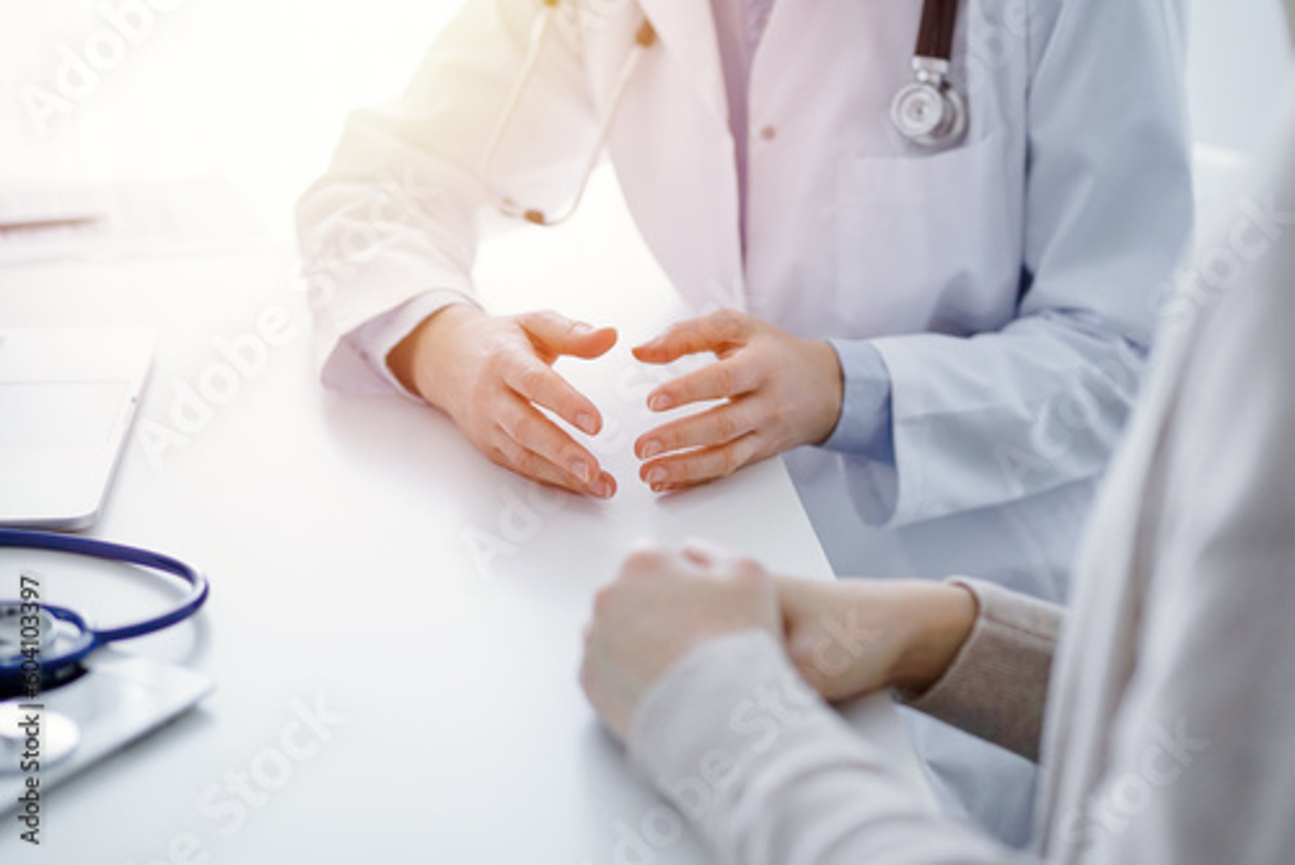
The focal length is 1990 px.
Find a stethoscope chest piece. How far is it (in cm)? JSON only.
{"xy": [931, 112], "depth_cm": 127.5}
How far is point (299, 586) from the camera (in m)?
1.053
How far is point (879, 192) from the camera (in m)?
1.309
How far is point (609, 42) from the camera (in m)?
1.399
